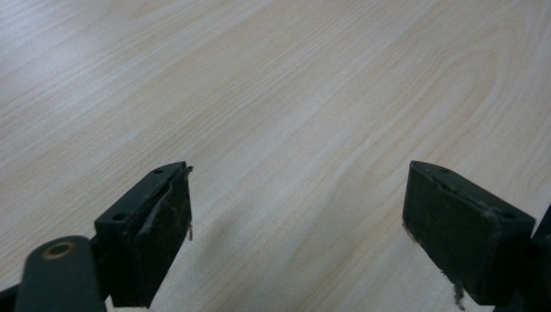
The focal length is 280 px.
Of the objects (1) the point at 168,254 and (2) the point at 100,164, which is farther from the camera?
(2) the point at 100,164

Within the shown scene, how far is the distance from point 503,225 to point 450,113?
10.8 centimetres

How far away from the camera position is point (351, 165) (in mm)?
137

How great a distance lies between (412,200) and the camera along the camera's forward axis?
0.304 feet

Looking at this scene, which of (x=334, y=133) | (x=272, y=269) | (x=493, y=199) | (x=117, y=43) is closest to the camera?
(x=493, y=199)

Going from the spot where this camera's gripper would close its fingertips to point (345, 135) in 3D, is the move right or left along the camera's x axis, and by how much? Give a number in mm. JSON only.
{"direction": "right", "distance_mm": 26}

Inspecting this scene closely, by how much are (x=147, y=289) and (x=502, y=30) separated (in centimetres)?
23.9

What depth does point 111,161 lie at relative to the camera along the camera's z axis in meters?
0.135

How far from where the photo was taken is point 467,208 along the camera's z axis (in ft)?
0.227

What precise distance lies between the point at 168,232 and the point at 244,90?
0.321ft

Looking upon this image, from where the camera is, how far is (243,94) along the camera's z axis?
0.506ft

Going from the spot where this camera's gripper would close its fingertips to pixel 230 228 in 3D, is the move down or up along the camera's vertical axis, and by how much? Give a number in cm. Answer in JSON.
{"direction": "down", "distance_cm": 2.4}

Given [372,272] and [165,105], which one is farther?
[165,105]

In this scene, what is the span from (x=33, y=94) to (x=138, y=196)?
13.5 centimetres

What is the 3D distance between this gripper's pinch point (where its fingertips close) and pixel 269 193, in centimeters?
2.3

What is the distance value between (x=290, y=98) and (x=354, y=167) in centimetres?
5.0

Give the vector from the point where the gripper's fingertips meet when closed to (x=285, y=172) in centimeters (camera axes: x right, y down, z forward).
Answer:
(-0.5, 0.0, 2.1)

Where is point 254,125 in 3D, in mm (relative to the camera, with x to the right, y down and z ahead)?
(-11, -16, 146)

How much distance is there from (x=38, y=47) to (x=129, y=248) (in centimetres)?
17.3

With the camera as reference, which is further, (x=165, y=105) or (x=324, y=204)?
(x=165, y=105)

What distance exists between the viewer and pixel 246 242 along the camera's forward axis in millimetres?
120

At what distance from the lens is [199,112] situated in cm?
14.9

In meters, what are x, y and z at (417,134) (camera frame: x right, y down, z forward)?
(0.074, -0.011, 0.146)

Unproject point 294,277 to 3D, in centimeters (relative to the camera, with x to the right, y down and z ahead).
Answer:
(0.8, 5.0, 11.5)

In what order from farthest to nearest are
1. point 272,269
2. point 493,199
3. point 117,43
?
1. point 117,43
2. point 272,269
3. point 493,199

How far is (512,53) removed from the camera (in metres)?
0.172

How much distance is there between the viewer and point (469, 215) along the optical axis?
0.069 metres
